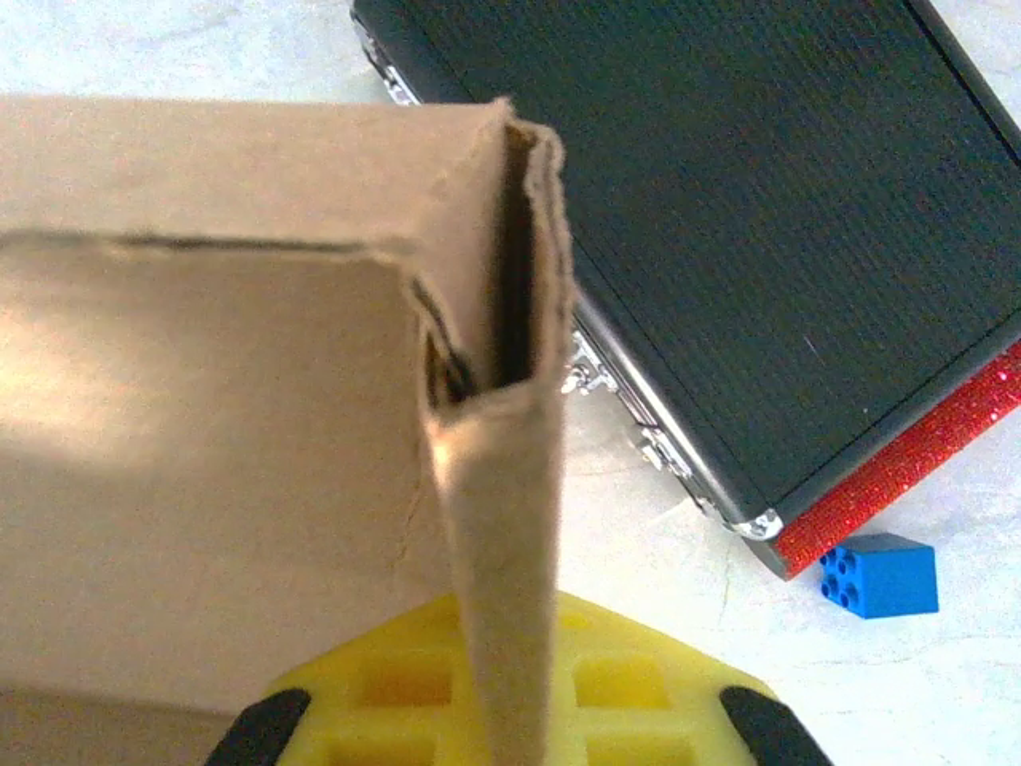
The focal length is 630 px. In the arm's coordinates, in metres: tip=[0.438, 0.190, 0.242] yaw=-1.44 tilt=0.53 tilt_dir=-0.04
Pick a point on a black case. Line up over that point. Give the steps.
Black case: pixel (792, 176)
Where the gripper would land: (471, 499)
Error right in the image ≈ 0.134 m
Error up in the image ≈ 0.132 m
Image right, in the arm's axes = (cos(yaw), sin(yaw)) = (cos(-1.44), sin(-1.44)) = (0.130, -0.991)
Image up, in the arm's axes = (-sin(yaw), cos(yaw)) = (0.991, 0.130)
Move = error right * image right + error up * image up = 0.134 * (0.130, -0.991) + 0.132 * (0.991, 0.130) = (0.148, -0.116) m
New position = tip + move = (0.438, 0.190) + (0.148, -0.116) = (0.586, 0.074) m
Distance to move = sqrt(0.148^2 + (-0.116)^2) = 0.188 m
Lined up already (within 0.02 m)? 0.188 >= 0.02, so no
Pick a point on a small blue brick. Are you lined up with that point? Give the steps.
Small blue brick: pixel (881, 575)
Where the gripper would land: (471, 499)
Error right in the image ≈ 0.197 m
Error up in the image ≈ -0.044 m
Image right, in the arm's axes = (cos(yaw), sin(yaw)) = (cos(-1.44), sin(-1.44)) = (0.130, -0.991)
Image up, in the arm's axes = (-sin(yaw), cos(yaw)) = (0.991, 0.130)
Move = error right * image right + error up * image up = 0.197 * (0.130, -0.991) + (-0.044) * (0.991, 0.130) = (-0.018, -0.201) m
New position = tip + move = (0.438, 0.190) + (-0.018, -0.201) = (0.420, -0.011) m
Distance to move = sqrt((-0.018)^2 + (-0.201)^2) = 0.202 m
Lined up (within 0.02 m)? 0.202 >= 0.02, so no
